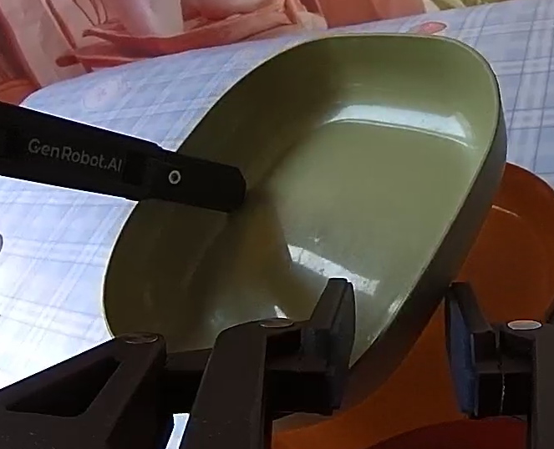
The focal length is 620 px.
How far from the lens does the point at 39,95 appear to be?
28.74 inches

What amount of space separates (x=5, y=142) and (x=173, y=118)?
34.5 cm

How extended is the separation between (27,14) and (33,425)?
95.8 centimetres

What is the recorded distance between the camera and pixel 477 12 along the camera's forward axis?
43.4 centimetres

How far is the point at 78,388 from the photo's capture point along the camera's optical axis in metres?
0.083

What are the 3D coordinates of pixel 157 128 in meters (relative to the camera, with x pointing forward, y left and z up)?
(0.497, 0.098, 0.075)

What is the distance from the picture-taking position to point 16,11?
89.4cm

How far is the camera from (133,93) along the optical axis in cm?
58.4

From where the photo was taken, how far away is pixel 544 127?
30.8 cm

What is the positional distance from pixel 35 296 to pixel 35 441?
0.364 meters

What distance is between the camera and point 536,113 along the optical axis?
0.318 meters

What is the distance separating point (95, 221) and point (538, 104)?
0.303 m

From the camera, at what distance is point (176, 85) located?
21.60 inches

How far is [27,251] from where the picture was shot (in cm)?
44.9

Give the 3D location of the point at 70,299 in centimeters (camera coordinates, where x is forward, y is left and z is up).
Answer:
(38.2, 13.2, -4.9)

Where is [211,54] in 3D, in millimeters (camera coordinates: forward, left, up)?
(583, 65, 160)
